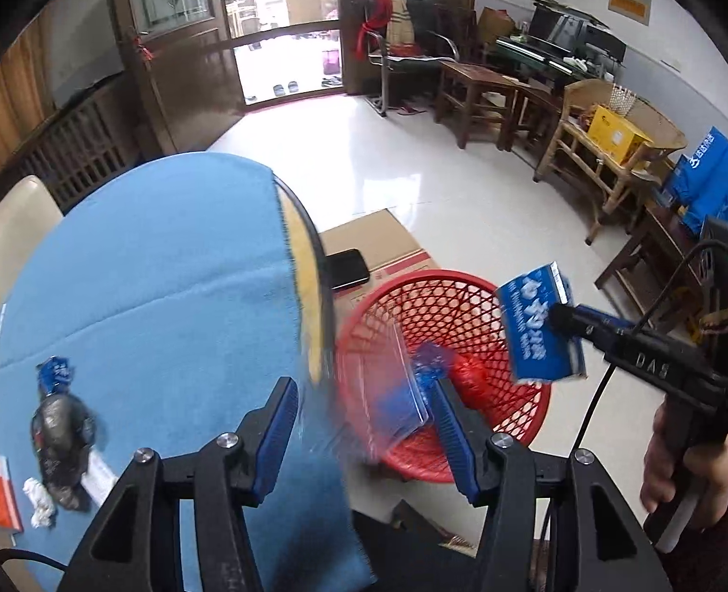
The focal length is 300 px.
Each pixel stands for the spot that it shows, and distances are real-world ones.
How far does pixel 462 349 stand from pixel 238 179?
0.430 meters

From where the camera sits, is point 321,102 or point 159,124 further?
point 321,102

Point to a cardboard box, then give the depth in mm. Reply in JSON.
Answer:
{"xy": [381, 242], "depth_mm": 566}

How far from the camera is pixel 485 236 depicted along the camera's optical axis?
1.177 meters

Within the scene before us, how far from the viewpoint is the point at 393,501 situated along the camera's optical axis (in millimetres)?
658

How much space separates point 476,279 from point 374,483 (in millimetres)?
638

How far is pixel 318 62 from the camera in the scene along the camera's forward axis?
226.5cm

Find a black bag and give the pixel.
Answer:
[60,435]

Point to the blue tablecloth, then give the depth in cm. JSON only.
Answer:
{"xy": [161, 286], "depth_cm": 29.3}

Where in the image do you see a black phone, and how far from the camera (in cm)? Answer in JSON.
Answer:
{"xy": [345, 270], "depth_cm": 52.3}

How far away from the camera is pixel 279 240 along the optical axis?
12.69 inches

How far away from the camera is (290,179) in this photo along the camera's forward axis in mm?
1440

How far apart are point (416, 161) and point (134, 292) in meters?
1.536

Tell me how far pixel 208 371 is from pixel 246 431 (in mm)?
193

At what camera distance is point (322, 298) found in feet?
0.916

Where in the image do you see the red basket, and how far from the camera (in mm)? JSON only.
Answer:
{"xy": [459, 305], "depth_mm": 384}

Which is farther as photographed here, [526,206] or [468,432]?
[526,206]

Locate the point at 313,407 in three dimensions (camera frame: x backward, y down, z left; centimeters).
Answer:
(-22.2, 8.9, 4.0)

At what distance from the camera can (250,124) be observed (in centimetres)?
194.7

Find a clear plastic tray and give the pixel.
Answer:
(376,392)

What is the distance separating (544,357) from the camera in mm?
183

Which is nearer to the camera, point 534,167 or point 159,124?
point 159,124

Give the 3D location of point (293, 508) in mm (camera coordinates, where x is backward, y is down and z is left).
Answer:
(-176, 159, 53)
